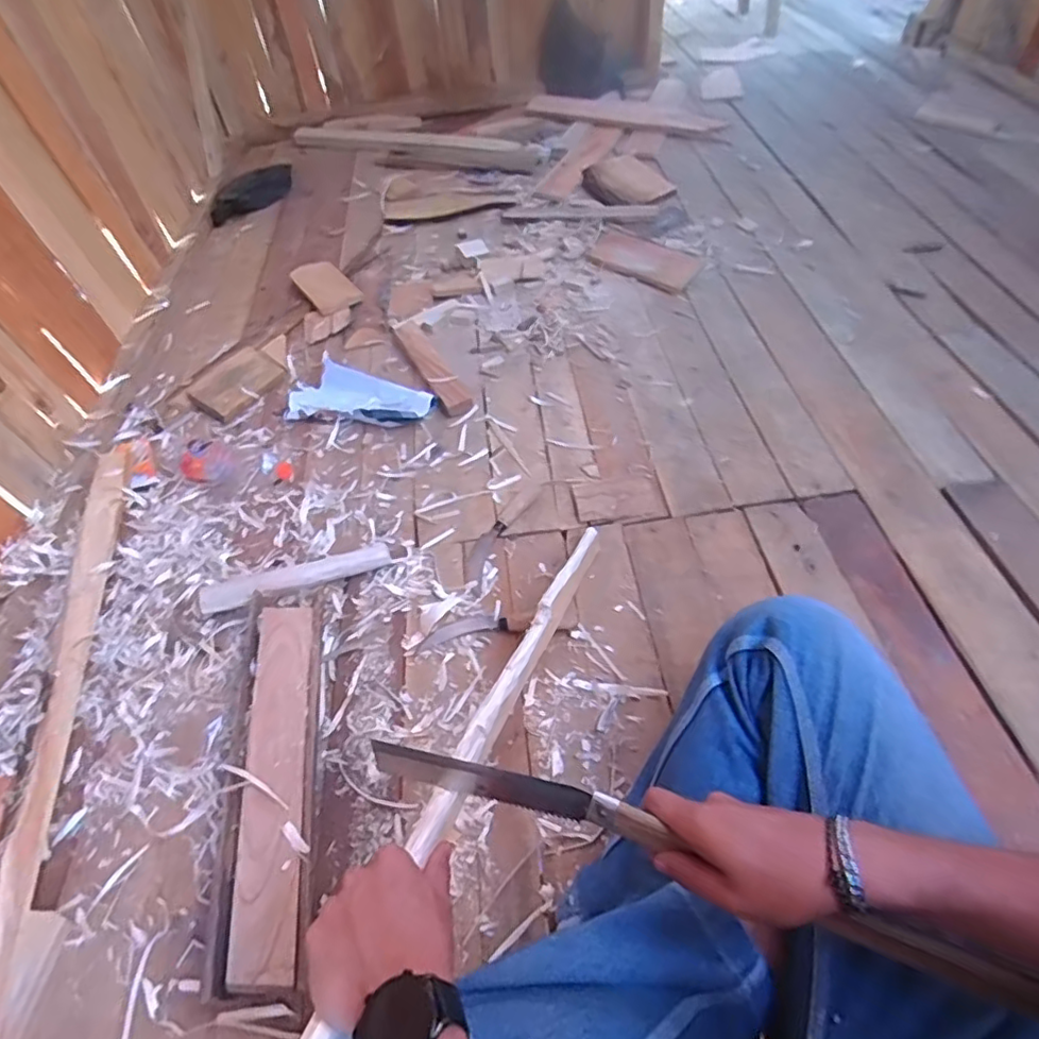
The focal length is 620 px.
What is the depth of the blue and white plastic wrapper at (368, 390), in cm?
108.8
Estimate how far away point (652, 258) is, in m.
1.361
